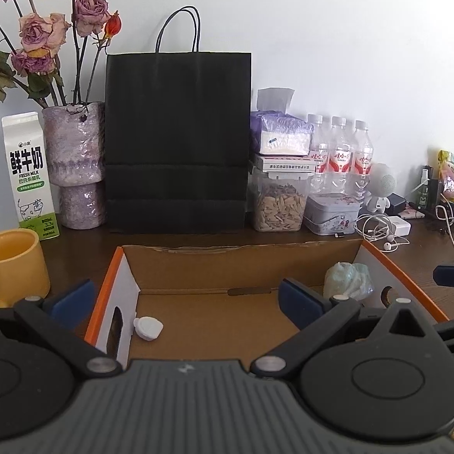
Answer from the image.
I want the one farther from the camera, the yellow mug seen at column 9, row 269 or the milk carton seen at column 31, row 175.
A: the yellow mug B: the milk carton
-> B
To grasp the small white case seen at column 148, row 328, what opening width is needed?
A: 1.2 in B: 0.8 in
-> A
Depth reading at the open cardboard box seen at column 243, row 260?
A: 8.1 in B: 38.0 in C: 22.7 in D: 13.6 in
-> D
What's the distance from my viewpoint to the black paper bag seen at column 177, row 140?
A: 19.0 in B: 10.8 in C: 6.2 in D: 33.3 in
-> A
